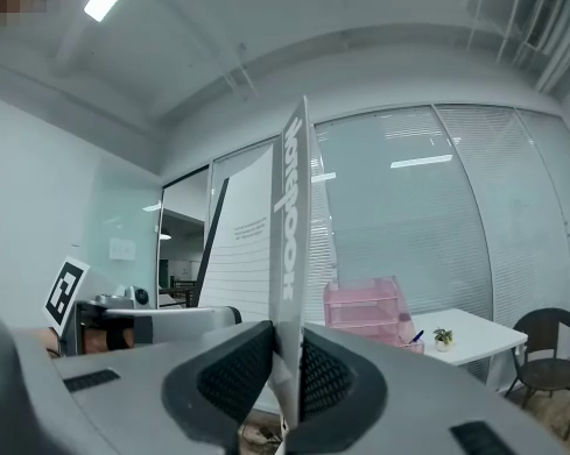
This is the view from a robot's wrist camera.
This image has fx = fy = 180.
What's the spatial distance between the spot at pixel [309, 87] and the spot at pixel [360, 113]?
1) 0.7 m
2) 0.3 m
Answer:
1
What's the spatial distance between the spot at pixel [155, 241] and the spot at pixel [195, 163]?
1) 0.6 m
2) 0.3 m
3) 0.2 m
4) 1.1 m
Answer:
4
What's the spatial distance between the spot at pixel [135, 155] and the spot at pixel [248, 155]?
1) 1.7 m
2) 1.1 m
Answer:
1
closer one? the spot at pixel [364, 264] / the spot at pixel [248, 155]
1) the spot at pixel [248, 155]
2) the spot at pixel [364, 264]
Answer:
2
Is the spot at pixel [135, 155] less than 3.9 m from the camera?
1) Yes
2) No
Answer:
1
Identify the one closer to the camera: the spot at pixel [309, 87] or the spot at pixel [155, 241].
1) the spot at pixel [309, 87]
2) the spot at pixel [155, 241]
Answer:
1
I want to know how far the spot at pixel [195, 163] is from the camera.
1) 9.0 m
2) 4.1 m
3) 1.9 m
Answer:
3
What depth does the camera see the spot at pixel [360, 113] at?
1) 0.6 m
2) 1.3 m
Answer:
2
